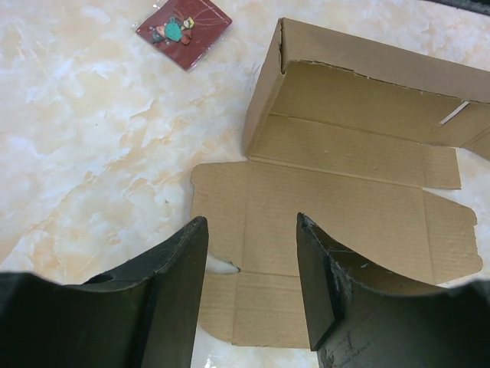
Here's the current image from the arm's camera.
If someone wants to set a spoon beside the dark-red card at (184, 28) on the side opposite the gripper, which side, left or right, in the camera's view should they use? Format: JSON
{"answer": "left"}
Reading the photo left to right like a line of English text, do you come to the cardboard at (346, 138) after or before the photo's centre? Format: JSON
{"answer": "after"}
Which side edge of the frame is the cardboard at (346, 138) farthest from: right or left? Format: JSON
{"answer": "left"}
